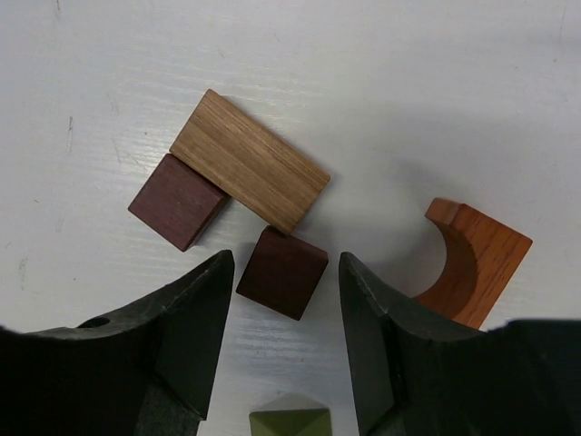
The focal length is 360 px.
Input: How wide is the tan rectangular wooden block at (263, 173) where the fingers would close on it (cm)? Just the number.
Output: 2.9
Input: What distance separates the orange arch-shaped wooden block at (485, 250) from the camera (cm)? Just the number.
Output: 12.8
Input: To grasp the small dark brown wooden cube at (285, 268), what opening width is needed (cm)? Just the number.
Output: 2.9
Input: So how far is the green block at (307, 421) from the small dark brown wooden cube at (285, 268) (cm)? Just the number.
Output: 7.5
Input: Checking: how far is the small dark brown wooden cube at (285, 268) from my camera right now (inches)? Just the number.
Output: 5.8
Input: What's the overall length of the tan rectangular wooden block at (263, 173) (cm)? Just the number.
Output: 5.9
